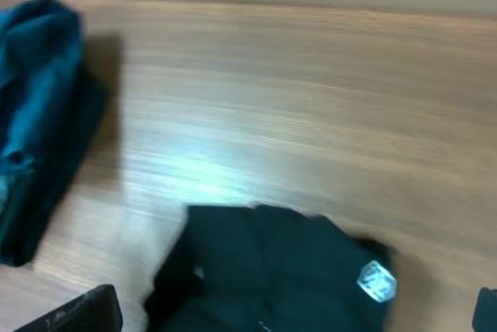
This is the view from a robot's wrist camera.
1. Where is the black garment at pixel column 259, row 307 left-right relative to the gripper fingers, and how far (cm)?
3.6 cm left
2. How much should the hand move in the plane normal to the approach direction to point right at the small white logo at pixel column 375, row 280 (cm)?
5.1 cm right, 11.6 cm down
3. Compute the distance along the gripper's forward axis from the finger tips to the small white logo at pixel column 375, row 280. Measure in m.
0.142 m
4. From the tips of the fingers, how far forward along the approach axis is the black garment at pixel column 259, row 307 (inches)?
5.7 in
